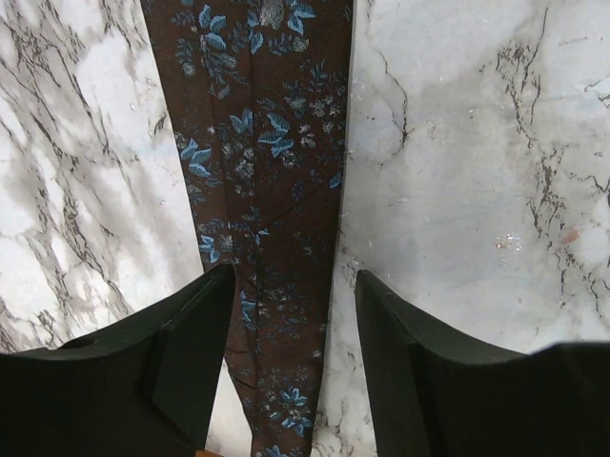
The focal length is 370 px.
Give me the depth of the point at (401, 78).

approx. 124 mm

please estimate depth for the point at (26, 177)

approx. 177 mm

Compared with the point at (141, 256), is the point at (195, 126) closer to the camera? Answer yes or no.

yes

